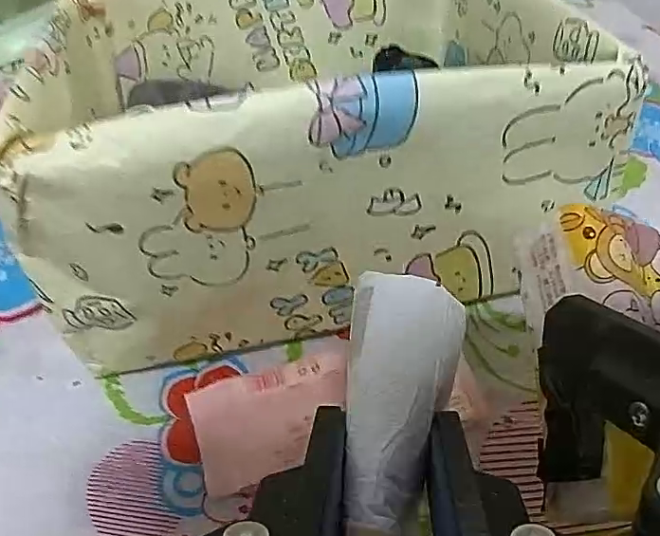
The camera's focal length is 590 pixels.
is the white plastic roll at <400, 399> closer than 8cm to the camera
(A) Yes
(B) No
Answer: B
Please verify whether the lens is less than 20cm from the spot at <165, 29>.
(A) No
(B) Yes
Answer: A
Tell me the distance from the viewpoint to the spot at <183, 21>.
(A) 44cm
(B) 25cm
(C) 79cm
Answer: B
Find out if the spot at <280, 139> is farther than 8cm from the camera
(A) No
(B) Yes
Answer: B
What depth would a depth sensor at the camera report for the spot at <569, 349>?
(A) 20cm
(B) 11cm
Answer: B
Looking at this photo, what's the depth of the spot at <325, 269>?
(A) 12cm
(B) 18cm
Answer: B
Camera-to-spot at <484, 145> range?
(A) 15cm
(B) 8cm
(C) 29cm
Answer: A
Not the pixel distance, the real one: how far is the white plastic roll at <400, 399> from the spot at <484, 145>?
(A) 18cm
(B) 8cm
(C) 12cm
Answer: B
